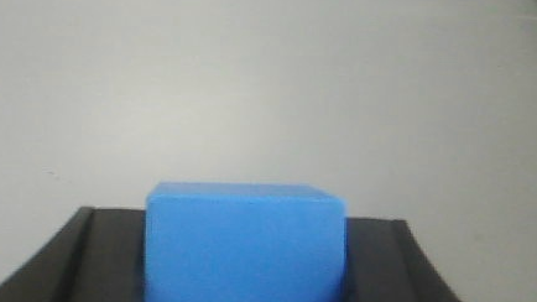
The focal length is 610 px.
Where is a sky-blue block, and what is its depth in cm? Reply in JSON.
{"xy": [246, 256], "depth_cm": 11.1}
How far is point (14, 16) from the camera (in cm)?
143.5
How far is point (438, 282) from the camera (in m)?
0.12
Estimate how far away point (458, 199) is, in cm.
137.6
